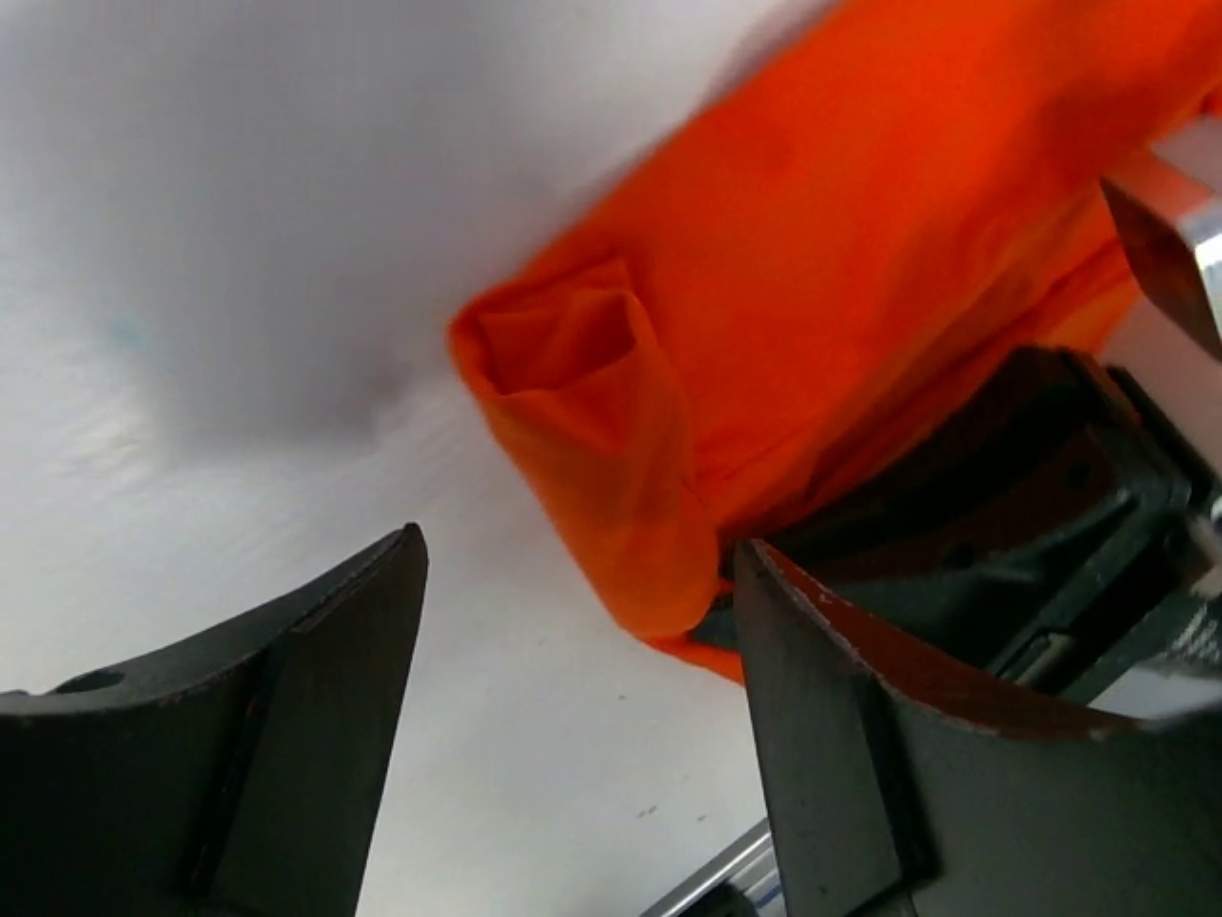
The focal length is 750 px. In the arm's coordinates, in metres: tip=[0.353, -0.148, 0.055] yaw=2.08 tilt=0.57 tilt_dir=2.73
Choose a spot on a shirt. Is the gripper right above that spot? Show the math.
Shirt: pixel (592, 421)
Where the gripper would land: (541, 501)
Error right in the image ≈ 0.011 m
Error up in the image ≈ 0.019 m
Image right, in the arm's axes = (cos(yaw), sin(yaw)) = (cos(2.08), sin(2.08)) = (-0.487, 0.873)
Image up, in the arm's axes = (-sin(yaw), cos(yaw)) = (-0.873, -0.487)
Move = error right × image right + error up × image up = 0.011 × (-0.487, 0.873) + 0.019 × (-0.873, -0.487) = (-0.022, 0.000) m
New position = tip + move = (0.353, -0.148) + (-0.022, 0.000) = (0.331, -0.148) m
Length of the move = √((-0.022)² + 0.000²) = 0.022 m
Lined up (within 0.02 m)? 0.022 ≥ 0.02, so no
